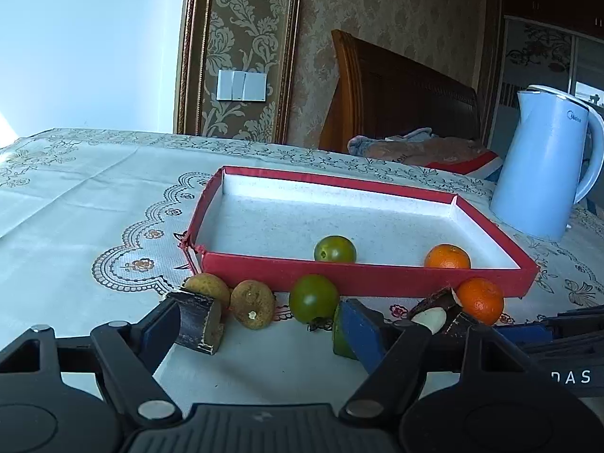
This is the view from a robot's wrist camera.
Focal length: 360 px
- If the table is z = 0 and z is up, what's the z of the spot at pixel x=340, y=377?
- 0.0 cm.
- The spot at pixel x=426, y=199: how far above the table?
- 2.5 cm.
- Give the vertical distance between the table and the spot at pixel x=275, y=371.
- 0.0 cm.
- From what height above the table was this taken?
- 15.7 cm.
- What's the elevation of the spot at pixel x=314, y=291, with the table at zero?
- 2.6 cm.
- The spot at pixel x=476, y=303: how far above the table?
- 2.2 cm.
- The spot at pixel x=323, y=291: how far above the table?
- 2.6 cm.
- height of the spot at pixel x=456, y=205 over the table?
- 2.5 cm.
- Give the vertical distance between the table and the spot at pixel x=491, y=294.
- 2.8 cm.
